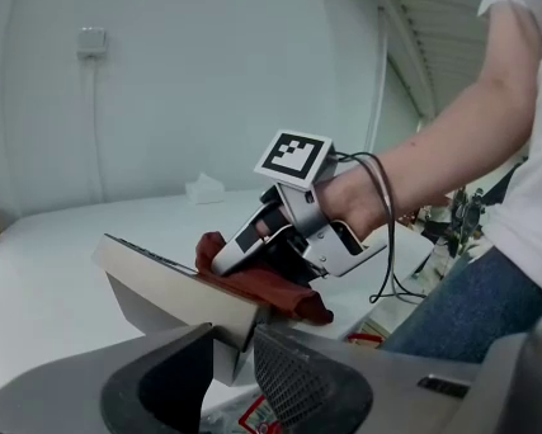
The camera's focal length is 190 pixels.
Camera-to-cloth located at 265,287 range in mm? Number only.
195
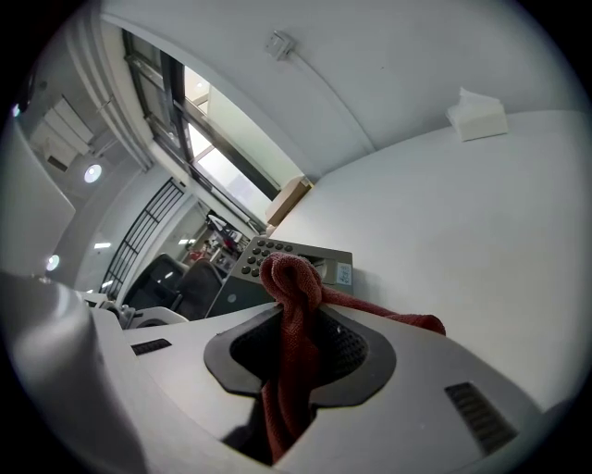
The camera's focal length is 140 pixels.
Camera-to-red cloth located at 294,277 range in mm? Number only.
95
